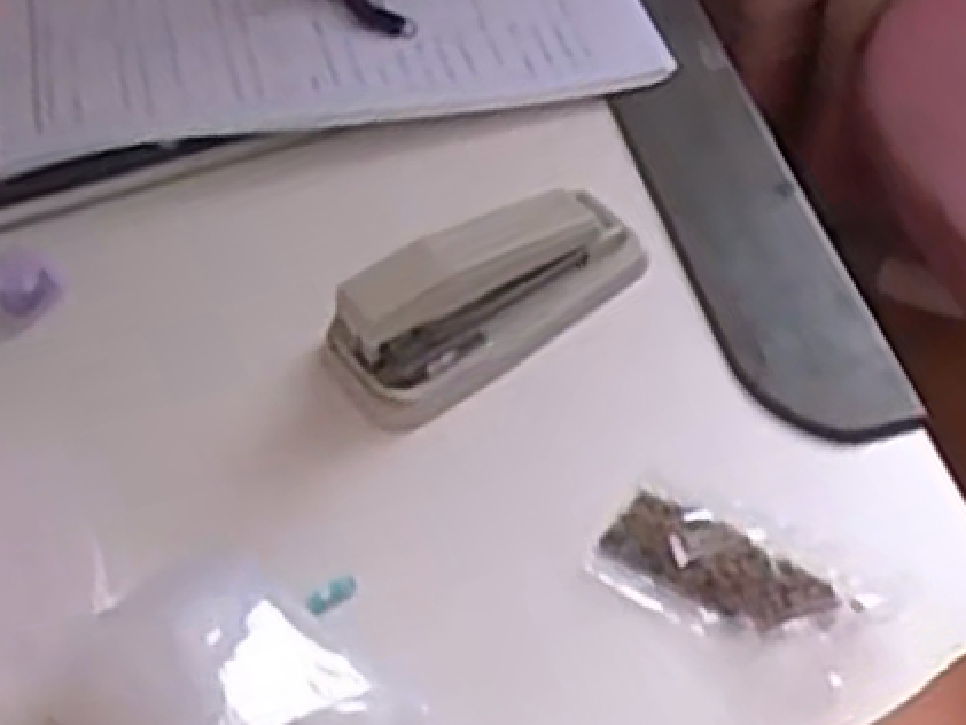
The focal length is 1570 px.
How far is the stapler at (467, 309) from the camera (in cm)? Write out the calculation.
Endpoints: (341, 384), (611, 210)
Real size ≈ 12.4 cm
Size in the image = √((611 − 341)² + (384 − 210)²) = 321 px
Distance from the camera = focal length × real size ÷ size in the image = 1570 × 12.4 ÷ 321 = 60.6 cm
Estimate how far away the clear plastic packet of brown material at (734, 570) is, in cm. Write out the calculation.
Endpoints: (617, 513), (870, 611)
Real size ≈ 9.3 cm
Size in the image = √((870 − 617)² + (611 − 513)²) = 271 px
Distance from the camera = focal length × real size ÷ size in the image = 1570 × 9.3 ÷ 271 = 53.9 cm
